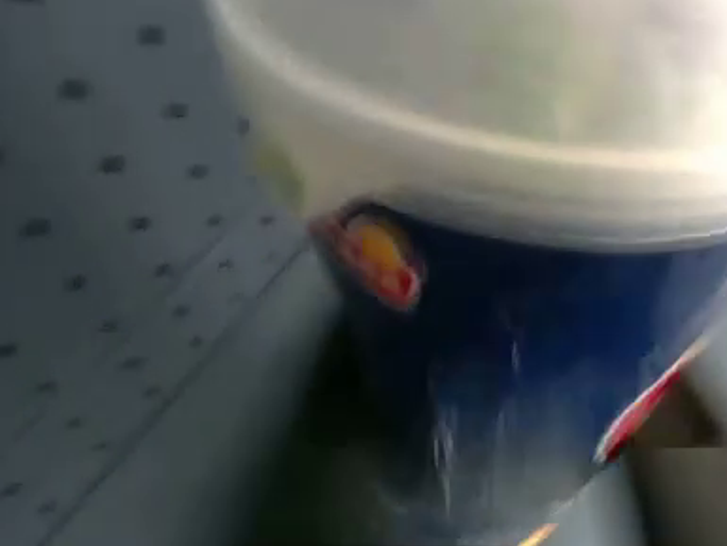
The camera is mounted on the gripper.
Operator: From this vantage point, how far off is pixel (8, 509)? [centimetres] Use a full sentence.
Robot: From the viewpoint of this photo, pixel (8, 509) is 20.1 cm away.
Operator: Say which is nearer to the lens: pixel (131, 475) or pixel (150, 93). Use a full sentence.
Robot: Measured from the camera, the closer of pixel (131, 475) and pixel (150, 93) is pixel (150, 93).
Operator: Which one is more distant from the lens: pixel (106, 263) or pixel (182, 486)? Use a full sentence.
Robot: Of pixel (106, 263) and pixel (182, 486), the more remote from the camera is pixel (182, 486).
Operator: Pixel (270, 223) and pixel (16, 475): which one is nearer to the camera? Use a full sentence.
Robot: Of the two, pixel (270, 223) and pixel (16, 475), the one nearest the camera is pixel (16, 475).
